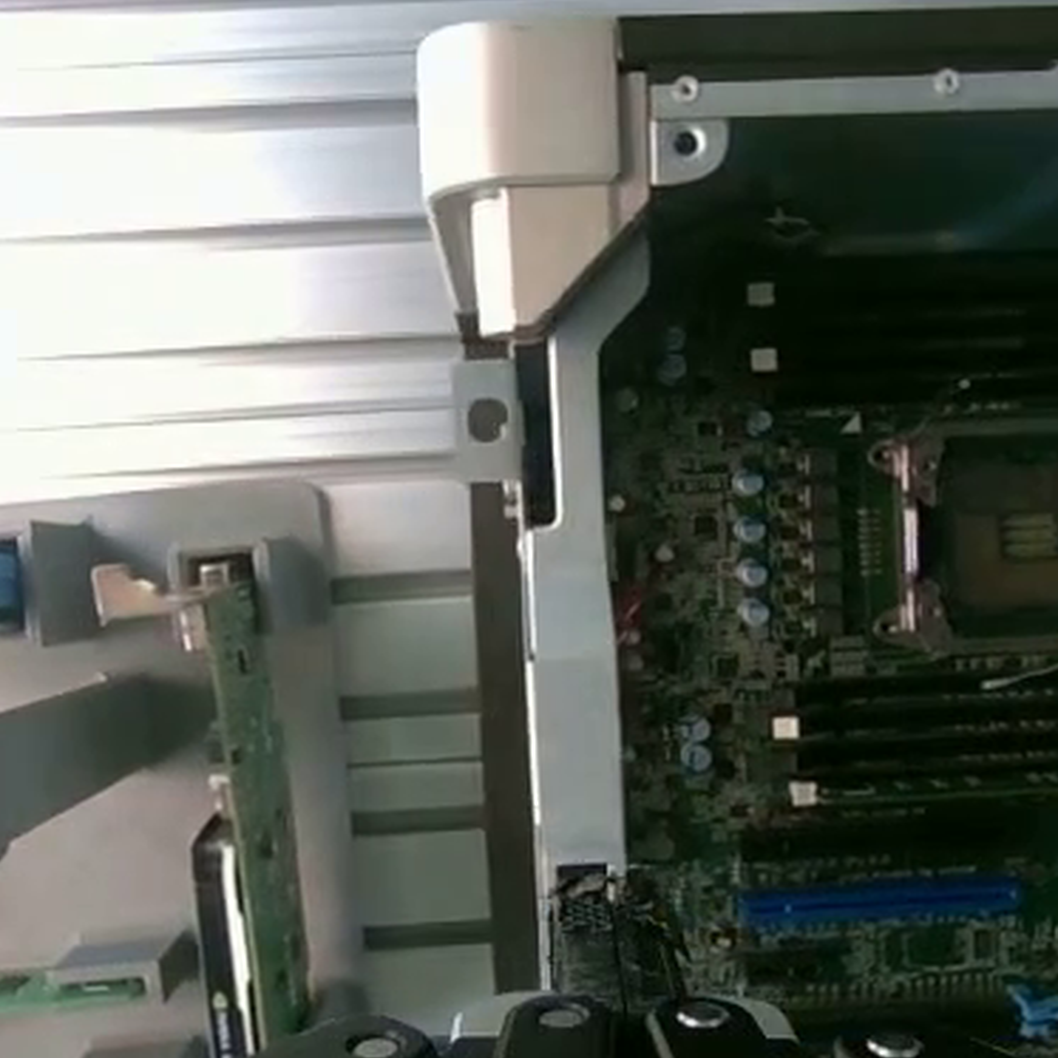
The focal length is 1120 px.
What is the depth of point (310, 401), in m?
0.37
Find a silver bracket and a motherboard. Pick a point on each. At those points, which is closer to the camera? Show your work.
Silver bracket: at (489, 418), depth ≈ 22.3 cm
Motherboard: at (1031, 588), depth ≈ 36.1 cm
Comparison: 22.3 < 36.1
Closer: silver bracket
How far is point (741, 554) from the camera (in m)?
0.36
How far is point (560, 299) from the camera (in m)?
0.21
